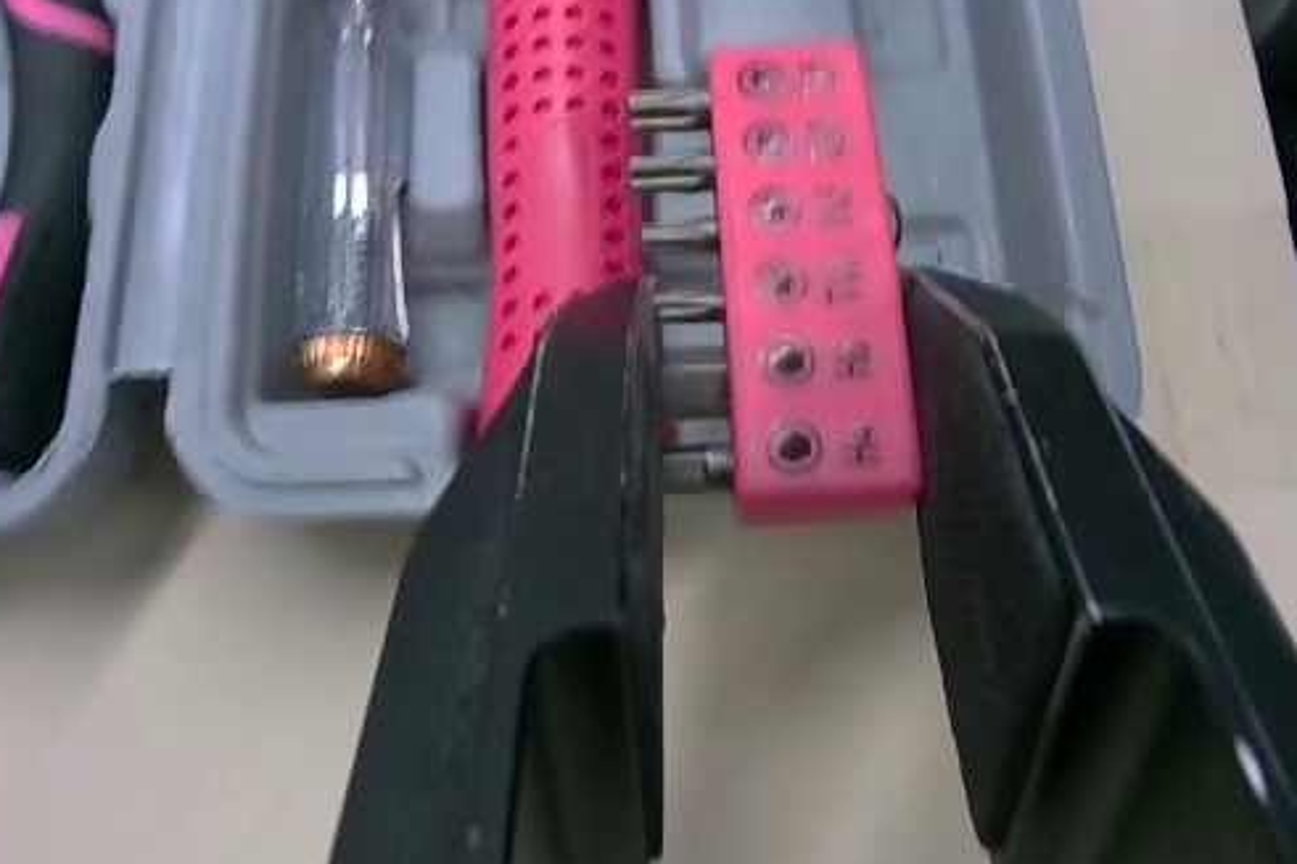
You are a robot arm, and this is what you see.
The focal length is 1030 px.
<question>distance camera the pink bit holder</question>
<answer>around 3.7 inches</answer>
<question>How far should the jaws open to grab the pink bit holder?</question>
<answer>around 0.6 inches</answer>
